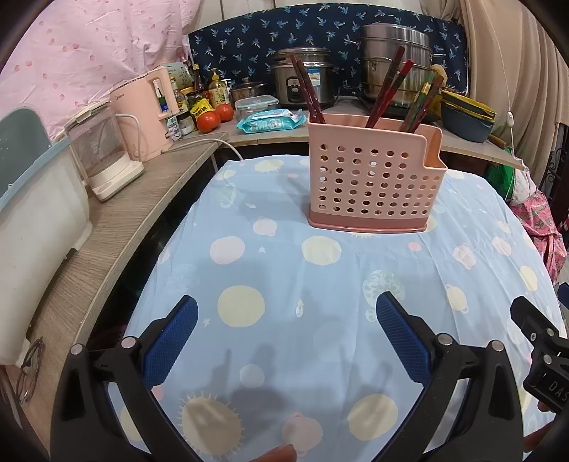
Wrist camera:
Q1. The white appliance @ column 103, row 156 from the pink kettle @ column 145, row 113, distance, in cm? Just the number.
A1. 18.3

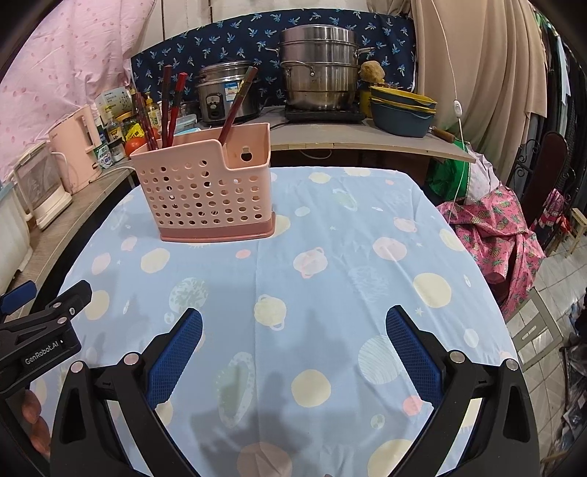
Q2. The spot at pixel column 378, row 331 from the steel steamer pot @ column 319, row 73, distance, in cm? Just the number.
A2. 71.9

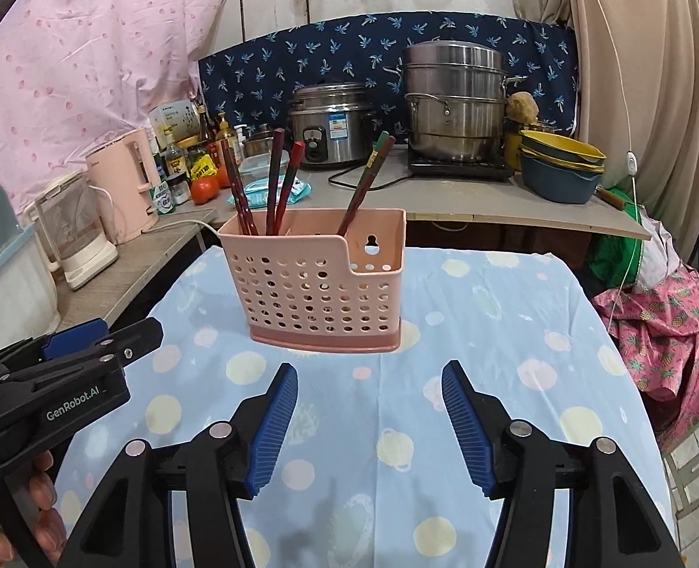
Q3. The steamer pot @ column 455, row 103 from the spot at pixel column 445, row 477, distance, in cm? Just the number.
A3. 72.5

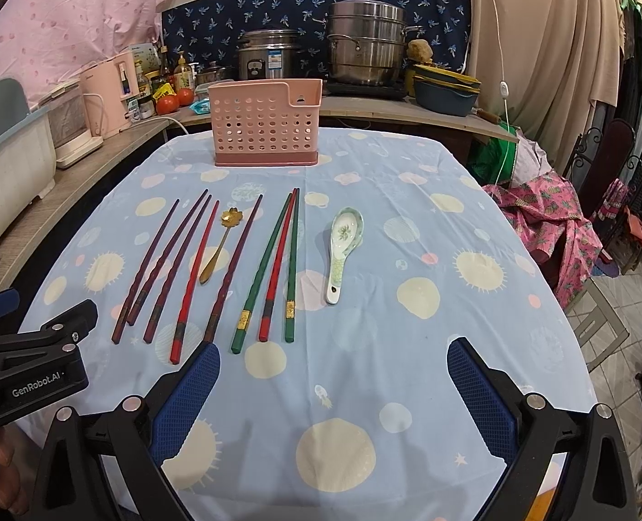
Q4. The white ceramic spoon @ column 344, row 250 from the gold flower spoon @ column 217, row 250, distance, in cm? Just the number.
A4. 14.2

